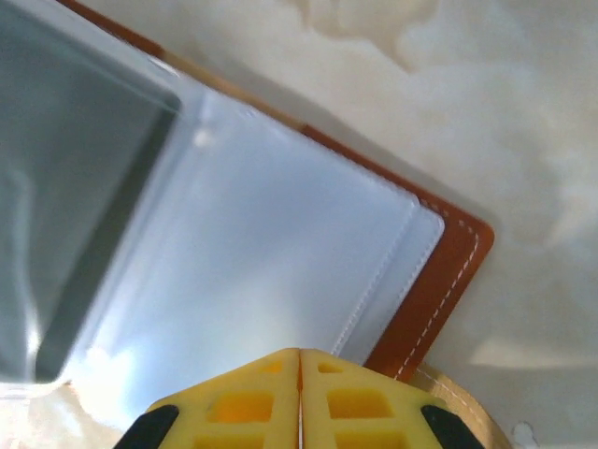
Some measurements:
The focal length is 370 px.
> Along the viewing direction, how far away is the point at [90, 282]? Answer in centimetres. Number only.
11.2
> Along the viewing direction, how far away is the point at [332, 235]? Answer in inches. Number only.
4.1
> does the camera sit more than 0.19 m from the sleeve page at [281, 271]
no
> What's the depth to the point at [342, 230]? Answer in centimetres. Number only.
10.3
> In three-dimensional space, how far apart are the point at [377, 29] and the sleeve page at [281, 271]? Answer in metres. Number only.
0.076
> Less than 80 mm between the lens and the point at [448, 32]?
no
